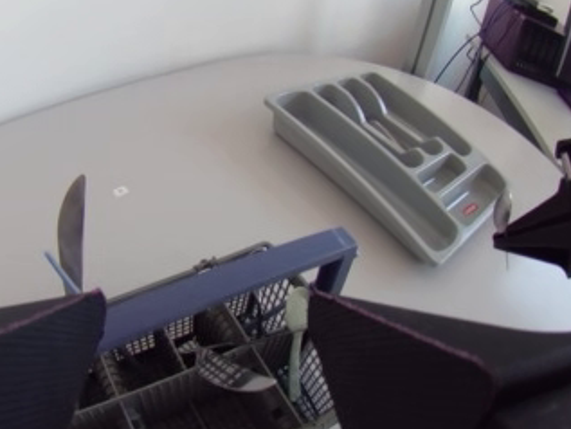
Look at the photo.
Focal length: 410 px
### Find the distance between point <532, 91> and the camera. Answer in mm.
Roughly 1091mm.

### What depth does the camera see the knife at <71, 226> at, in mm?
Roughly 240mm.

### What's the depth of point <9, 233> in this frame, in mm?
Roughly 423mm.

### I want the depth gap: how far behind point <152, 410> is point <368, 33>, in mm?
Roughly 848mm.

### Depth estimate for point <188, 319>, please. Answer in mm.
Roughly 357mm.

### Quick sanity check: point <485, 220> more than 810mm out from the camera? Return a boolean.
False

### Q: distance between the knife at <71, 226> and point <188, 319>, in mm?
Roughly 156mm.

